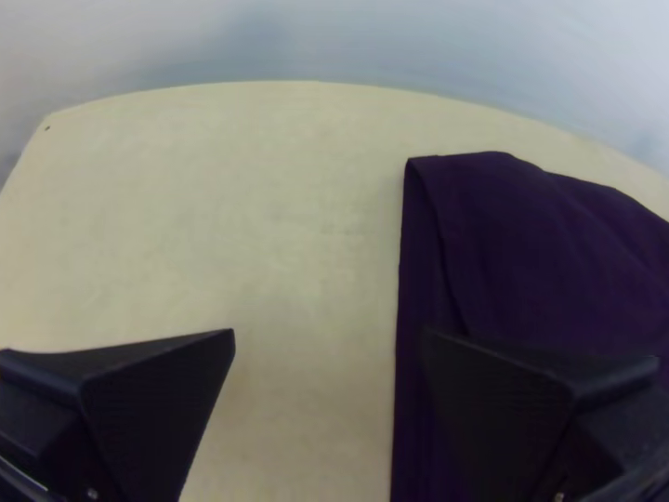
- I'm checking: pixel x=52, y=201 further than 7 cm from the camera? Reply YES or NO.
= YES
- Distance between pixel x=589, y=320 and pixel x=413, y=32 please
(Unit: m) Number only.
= 0.344
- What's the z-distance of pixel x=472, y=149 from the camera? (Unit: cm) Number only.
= 22.5
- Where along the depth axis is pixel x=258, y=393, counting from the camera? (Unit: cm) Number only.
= 13.8
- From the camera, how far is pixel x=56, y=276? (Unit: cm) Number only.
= 15.0
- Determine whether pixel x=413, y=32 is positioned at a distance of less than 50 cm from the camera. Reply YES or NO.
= YES
